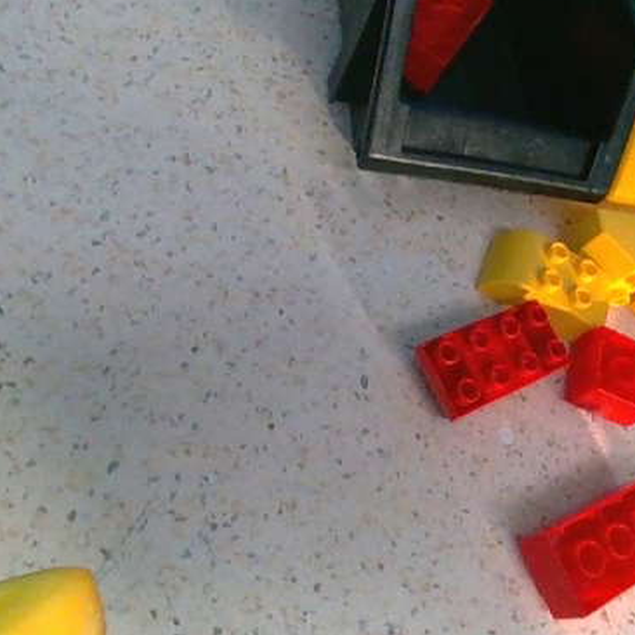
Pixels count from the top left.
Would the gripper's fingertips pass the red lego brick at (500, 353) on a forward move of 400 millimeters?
Yes
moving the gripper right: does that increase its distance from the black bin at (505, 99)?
No
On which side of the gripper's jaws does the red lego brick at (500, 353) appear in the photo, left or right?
Right
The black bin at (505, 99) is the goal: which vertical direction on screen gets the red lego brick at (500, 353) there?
Up
